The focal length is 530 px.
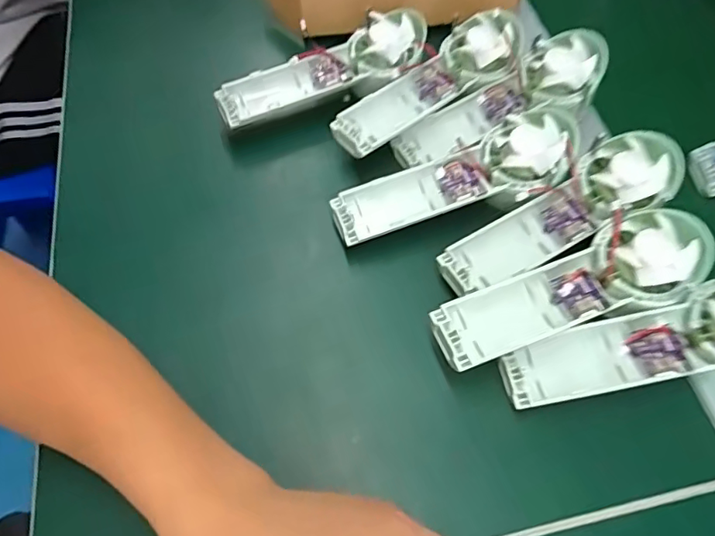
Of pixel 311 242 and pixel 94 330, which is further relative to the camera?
pixel 311 242

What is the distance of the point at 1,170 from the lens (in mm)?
709

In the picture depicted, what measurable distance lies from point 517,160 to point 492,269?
8.0 cm

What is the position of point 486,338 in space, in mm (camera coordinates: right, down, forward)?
(79, 43, 322)

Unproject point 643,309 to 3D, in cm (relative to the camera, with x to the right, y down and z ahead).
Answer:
(17.6, 2.5, 32.3)

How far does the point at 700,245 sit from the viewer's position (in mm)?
321

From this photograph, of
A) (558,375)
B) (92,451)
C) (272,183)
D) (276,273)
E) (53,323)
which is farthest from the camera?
(272,183)

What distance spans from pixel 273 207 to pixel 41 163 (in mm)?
476

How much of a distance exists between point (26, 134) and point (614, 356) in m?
0.700

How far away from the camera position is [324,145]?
0.435 meters

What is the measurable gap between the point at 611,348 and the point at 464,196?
13.6 cm

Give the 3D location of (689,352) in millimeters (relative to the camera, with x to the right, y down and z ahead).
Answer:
(204, 51, 322)

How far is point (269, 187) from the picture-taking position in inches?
16.90

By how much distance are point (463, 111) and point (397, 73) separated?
0.061 m

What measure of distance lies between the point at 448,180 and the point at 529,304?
0.106 metres

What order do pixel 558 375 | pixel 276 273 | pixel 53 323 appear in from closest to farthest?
pixel 53 323 < pixel 558 375 < pixel 276 273

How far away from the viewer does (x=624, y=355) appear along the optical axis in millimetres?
322

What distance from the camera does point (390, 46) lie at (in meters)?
0.422

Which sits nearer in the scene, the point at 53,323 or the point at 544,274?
the point at 53,323

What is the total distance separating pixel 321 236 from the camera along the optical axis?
0.399 m

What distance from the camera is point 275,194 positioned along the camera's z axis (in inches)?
16.80

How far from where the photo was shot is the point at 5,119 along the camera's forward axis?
63.8 cm

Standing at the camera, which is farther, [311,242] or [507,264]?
[311,242]
